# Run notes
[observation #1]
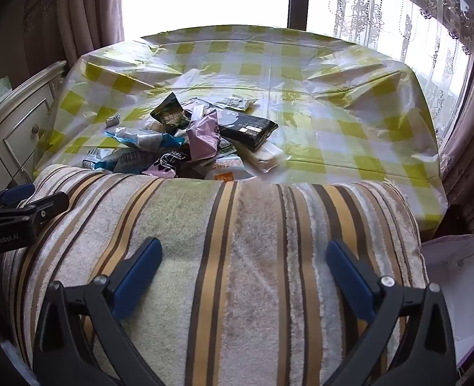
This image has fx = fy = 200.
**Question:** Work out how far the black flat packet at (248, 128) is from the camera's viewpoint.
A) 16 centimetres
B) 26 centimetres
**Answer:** B

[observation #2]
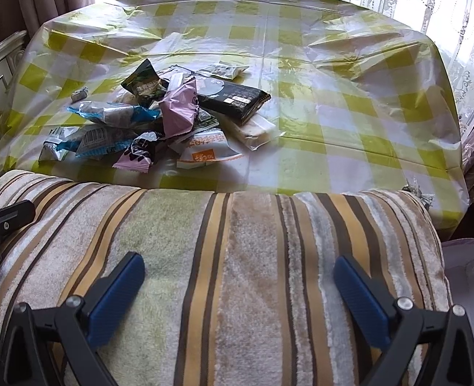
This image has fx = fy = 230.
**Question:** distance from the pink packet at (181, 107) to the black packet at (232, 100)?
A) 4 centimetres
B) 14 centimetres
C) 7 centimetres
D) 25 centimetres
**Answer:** C

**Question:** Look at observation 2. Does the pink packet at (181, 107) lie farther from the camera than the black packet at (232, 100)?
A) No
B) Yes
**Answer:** A

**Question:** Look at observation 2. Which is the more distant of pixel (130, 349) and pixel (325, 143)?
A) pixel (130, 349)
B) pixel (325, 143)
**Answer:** B

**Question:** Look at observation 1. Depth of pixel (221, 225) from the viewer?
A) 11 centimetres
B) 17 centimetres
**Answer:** A

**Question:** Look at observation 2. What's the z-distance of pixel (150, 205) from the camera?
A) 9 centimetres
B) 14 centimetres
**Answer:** B

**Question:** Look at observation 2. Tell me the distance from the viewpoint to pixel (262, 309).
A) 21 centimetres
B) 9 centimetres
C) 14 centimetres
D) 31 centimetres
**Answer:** B

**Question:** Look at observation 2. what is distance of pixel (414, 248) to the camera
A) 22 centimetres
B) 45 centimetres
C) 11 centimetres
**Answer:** C

